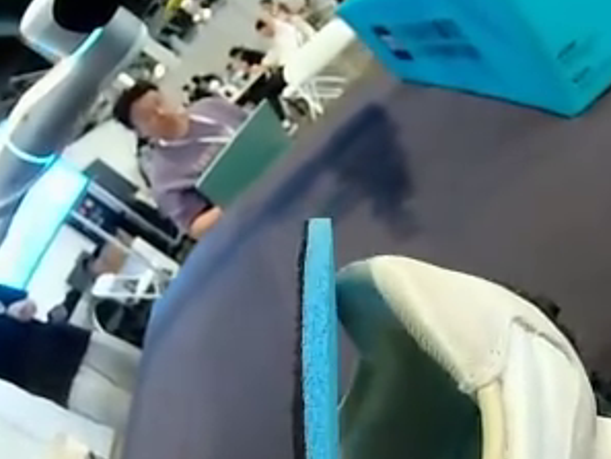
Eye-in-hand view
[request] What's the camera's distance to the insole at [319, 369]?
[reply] 0.09 m
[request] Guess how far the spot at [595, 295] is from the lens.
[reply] 0.17 m
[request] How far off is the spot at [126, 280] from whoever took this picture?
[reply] 3.70 m
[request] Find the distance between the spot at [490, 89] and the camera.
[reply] 0.36 m
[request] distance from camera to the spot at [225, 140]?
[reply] 1.72 m
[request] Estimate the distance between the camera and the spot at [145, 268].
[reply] 3.93 m
